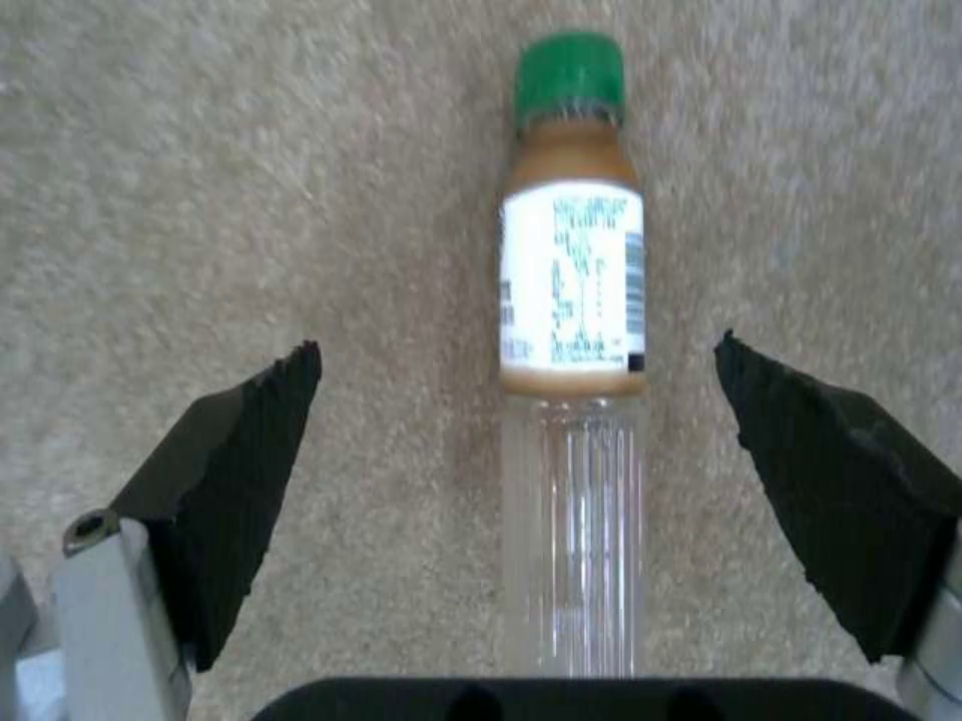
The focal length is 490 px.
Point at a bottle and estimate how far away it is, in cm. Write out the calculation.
Position in the image: (572, 213)
Edge pixels: (500, 354), (643, 354)
Apparent span = 643 - 500 = 143 px
Physical span: about 5.3 cm
Depth = focal length * physical span / apparent span = 490 * 5.3 / 143 = 18.2 cm
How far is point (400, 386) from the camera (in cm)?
21.7
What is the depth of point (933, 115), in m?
0.250
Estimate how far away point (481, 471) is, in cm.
22.4
